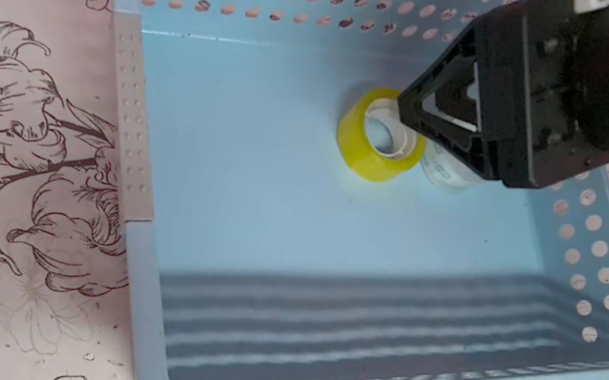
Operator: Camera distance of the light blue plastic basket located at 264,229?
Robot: 29 centimeters
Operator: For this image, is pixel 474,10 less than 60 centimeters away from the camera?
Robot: Yes
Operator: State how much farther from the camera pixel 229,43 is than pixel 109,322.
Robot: 8 centimeters
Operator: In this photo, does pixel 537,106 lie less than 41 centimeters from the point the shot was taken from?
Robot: Yes
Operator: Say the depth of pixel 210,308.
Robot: 26 centimeters
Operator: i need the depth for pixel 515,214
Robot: 38 centimeters
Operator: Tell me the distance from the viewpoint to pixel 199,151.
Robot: 29 centimeters
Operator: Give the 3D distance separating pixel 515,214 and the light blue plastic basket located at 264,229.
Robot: 18 centimeters
